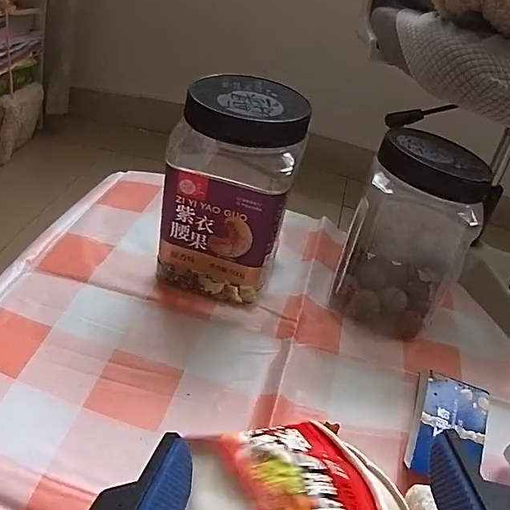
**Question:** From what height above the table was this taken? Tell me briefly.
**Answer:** It's 0.278 metres up.

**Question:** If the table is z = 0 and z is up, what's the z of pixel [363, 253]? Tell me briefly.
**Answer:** Its height is 0.068 metres.

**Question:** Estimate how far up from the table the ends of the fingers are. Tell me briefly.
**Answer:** The drop is 0.167 metres.

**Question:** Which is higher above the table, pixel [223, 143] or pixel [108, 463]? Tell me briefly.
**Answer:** It's pixel [223, 143].

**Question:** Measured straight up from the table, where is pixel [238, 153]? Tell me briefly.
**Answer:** It's 0.135 metres up.

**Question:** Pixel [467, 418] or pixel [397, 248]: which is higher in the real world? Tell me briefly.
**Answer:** It's pixel [397, 248].

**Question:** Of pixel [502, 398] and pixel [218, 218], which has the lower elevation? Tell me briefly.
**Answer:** Pixel [502, 398] is lower.

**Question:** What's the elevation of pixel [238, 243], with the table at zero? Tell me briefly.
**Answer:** Its height is 0.061 metres.

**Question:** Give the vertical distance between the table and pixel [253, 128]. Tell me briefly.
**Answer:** It's 0.155 metres up.

